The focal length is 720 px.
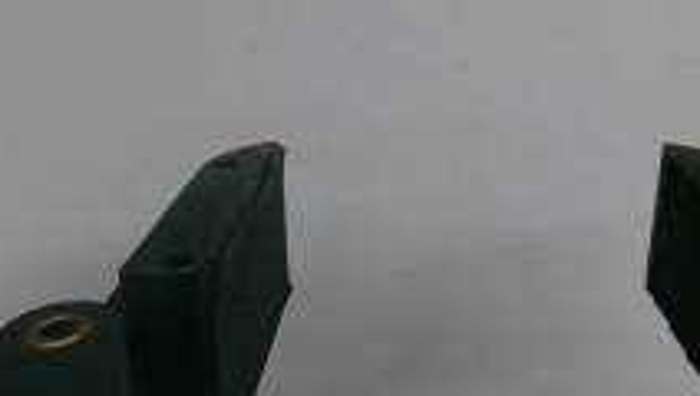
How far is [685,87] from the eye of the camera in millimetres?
180

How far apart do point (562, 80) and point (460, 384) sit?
85mm

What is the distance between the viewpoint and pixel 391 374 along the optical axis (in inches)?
5.25

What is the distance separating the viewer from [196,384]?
0.244 ft

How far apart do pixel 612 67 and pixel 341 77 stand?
2.82 inches

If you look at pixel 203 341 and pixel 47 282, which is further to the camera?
pixel 47 282

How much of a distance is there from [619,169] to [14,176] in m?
0.132

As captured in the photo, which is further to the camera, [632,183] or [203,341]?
[632,183]

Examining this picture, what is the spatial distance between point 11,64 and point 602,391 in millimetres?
146

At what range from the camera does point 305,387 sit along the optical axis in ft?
0.430

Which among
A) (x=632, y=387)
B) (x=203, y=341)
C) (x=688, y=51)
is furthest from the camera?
(x=688, y=51)

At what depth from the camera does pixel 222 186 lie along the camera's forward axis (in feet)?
0.293

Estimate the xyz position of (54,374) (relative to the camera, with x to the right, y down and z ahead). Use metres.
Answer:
(-0.025, 0.015, 0.065)

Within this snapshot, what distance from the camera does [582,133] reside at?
16.8 cm

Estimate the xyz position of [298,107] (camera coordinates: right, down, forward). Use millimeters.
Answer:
(-11, -21, 166)

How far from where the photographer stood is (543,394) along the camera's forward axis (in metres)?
0.133

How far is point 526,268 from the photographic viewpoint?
14.6 centimetres

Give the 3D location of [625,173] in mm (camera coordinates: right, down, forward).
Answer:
(64, -6, 163)

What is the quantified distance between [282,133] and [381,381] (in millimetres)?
60

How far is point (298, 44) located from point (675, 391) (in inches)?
4.49

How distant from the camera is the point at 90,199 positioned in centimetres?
15.0

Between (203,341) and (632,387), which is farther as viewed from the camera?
(632,387)

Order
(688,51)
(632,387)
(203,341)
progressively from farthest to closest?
(688,51)
(632,387)
(203,341)
